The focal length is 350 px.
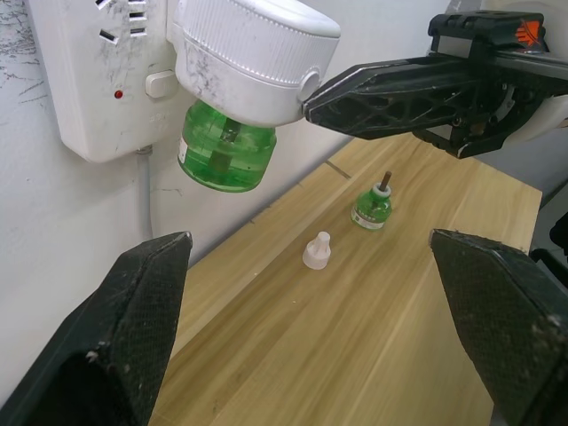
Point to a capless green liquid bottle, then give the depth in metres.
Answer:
[372, 207], 0.392 metres

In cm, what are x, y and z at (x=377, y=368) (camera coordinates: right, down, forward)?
(7.8, 13.2, 29.4)

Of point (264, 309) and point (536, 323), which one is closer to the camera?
point (536, 323)

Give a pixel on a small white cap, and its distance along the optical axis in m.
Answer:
(317, 251), 0.344 m

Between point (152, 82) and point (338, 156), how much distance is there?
14.98 inches

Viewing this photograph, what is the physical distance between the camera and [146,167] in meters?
0.208

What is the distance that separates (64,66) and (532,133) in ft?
0.632

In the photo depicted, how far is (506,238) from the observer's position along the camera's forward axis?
1.436ft

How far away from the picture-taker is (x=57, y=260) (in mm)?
207

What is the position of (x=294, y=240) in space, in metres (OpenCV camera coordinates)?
(0.010, 0.031, 0.378)

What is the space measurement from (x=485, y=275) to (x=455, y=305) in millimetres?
15

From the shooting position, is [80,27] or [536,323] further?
[80,27]

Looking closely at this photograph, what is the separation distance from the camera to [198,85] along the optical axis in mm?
123

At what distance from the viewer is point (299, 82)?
113mm

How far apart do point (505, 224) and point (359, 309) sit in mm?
263

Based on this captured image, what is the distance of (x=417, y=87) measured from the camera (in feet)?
0.416

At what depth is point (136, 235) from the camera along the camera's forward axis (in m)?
0.250

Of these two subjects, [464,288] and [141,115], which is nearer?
[464,288]

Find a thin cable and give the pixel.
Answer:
[146, 190]

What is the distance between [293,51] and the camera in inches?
4.18
